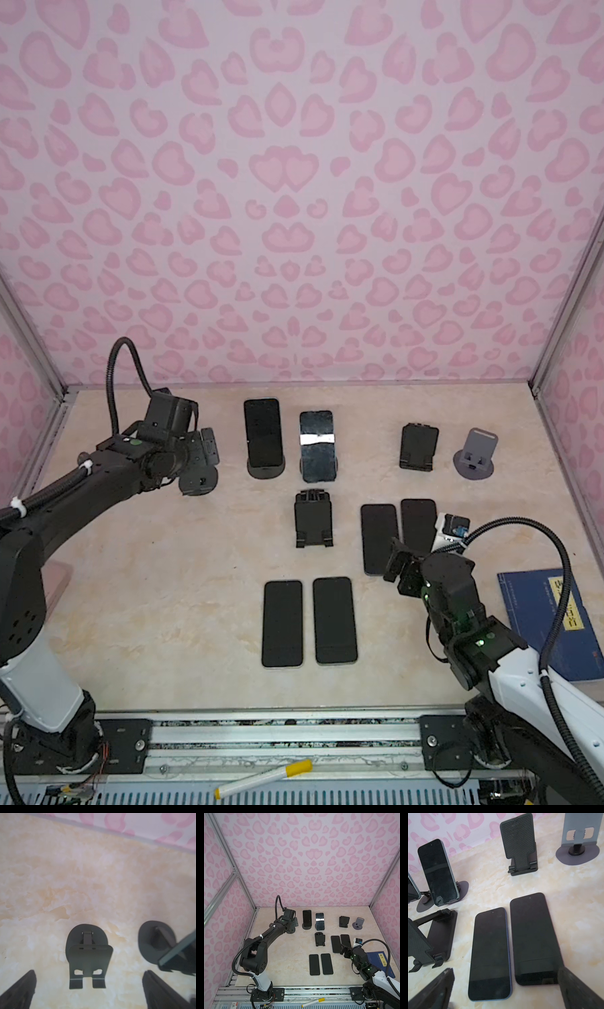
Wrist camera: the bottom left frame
Q1. How long is a straight line from the fingertips to the empty round stand near column 90, row 960? Round it.
A1. Estimated at 6 cm.

